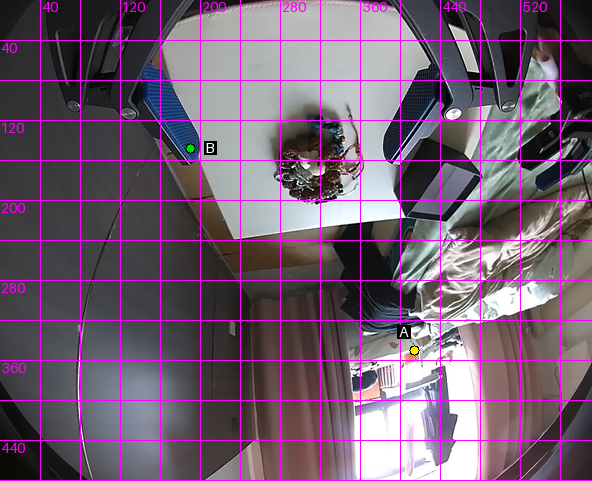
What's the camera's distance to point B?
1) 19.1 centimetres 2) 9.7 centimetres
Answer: 2)
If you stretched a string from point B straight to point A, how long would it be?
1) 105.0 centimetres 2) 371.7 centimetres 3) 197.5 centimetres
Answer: 3)
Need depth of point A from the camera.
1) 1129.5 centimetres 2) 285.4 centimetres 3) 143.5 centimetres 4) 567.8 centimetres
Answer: 3)
